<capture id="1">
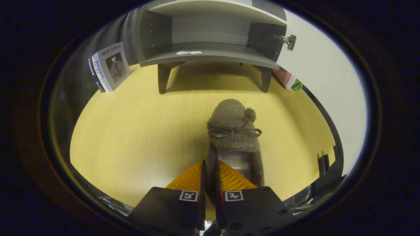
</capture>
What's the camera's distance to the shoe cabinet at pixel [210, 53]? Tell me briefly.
Roughly 20.1cm from the viewpoint.

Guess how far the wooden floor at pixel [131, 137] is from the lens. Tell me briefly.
20.0cm, roughly.

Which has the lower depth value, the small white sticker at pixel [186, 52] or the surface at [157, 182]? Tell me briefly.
The surface at [157, 182], by the look of it.

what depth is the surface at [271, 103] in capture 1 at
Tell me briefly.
30.0cm or so.

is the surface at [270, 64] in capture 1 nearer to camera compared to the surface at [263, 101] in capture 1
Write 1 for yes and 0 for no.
1

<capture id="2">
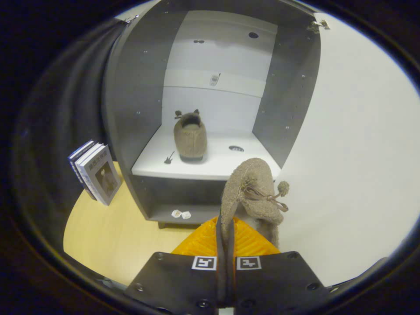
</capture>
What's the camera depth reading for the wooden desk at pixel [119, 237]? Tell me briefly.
The camera is 37.1cm from the wooden desk at pixel [119, 237].

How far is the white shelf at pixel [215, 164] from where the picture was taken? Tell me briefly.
29.7cm, roughly.

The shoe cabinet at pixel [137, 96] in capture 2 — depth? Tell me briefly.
Approximately 23.9cm.

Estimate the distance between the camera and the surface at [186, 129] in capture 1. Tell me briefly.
Somewhere near 22.7cm.

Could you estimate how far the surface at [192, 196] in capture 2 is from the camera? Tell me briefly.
Estimated at 46.0cm.

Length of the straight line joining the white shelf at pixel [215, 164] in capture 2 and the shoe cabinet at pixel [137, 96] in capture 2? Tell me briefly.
About 23.3cm, straight-line.

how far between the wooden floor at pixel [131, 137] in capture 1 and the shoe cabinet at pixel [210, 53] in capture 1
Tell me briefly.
Best guess: 29.5cm.

